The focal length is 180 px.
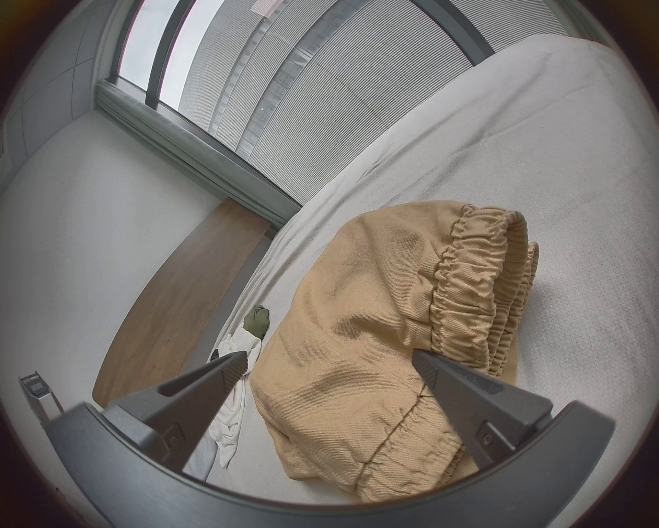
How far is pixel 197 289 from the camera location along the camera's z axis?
82.2cm

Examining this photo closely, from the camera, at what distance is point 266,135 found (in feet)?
2.978

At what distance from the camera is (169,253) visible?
0.813 meters

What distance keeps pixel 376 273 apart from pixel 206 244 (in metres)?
1.143

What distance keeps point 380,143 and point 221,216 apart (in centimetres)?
105.9

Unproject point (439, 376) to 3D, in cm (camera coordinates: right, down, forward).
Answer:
(4.9, 4.9, 6.3)

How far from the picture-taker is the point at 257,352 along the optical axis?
31.3 cm

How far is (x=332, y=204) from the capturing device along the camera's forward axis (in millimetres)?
536

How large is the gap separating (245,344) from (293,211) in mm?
1009

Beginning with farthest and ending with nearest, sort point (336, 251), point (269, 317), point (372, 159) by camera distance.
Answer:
point (372, 159), point (269, 317), point (336, 251)

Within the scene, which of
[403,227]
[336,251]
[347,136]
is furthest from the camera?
[347,136]

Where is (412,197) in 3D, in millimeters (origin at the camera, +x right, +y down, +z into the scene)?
(104, -85, 202)

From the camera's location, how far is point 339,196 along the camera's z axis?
518 mm

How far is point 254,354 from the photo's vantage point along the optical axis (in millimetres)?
310

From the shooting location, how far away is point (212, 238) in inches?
38.63

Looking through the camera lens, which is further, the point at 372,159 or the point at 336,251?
the point at 372,159

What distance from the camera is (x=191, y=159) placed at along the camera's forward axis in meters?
0.899

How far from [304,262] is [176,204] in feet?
3.850

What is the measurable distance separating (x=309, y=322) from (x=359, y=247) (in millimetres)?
73

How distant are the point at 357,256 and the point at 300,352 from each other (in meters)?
0.086

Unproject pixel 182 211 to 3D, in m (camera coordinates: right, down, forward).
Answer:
(-0.970, -0.356, 0.942)

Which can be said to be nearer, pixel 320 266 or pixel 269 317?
pixel 320 266

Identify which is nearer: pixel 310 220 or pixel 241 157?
pixel 310 220
